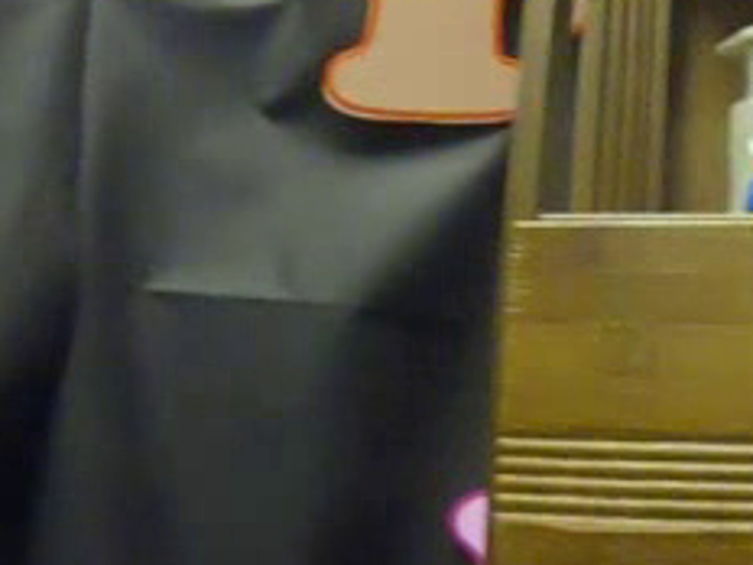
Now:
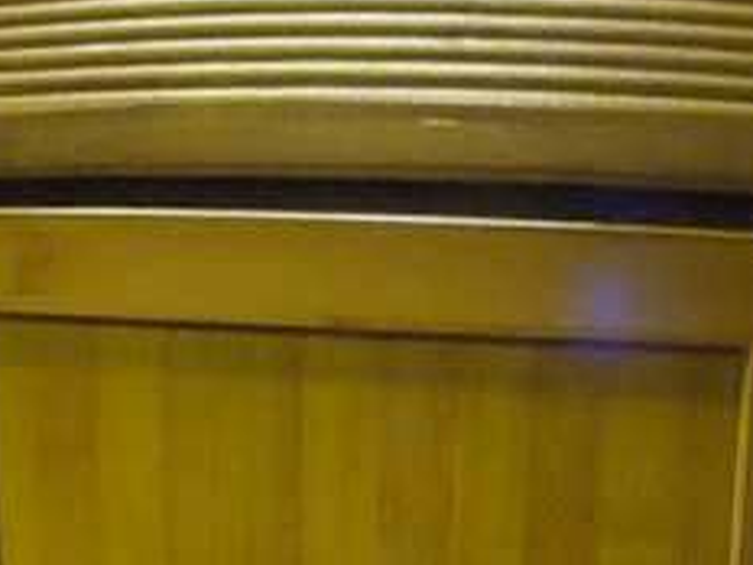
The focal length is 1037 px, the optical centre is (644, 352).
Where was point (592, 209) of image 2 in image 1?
out of view
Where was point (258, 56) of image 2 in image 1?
out of view
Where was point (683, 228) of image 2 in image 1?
out of view
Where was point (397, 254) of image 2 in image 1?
out of view
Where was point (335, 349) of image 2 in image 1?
out of view
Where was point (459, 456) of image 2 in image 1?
out of view
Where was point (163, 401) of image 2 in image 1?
out of view
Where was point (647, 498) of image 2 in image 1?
out of view
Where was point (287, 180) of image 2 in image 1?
out of view
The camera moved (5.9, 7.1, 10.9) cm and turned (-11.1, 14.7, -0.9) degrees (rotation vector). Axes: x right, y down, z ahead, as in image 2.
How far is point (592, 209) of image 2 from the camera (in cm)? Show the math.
Same point in image 1: out of view, so can't triangulate
Depth by eye ≈ 25.3 cm
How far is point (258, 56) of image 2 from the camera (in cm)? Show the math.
Same point in image 1: out of view, so can't triangulate
Depth by eye ≈ 23.8 cm
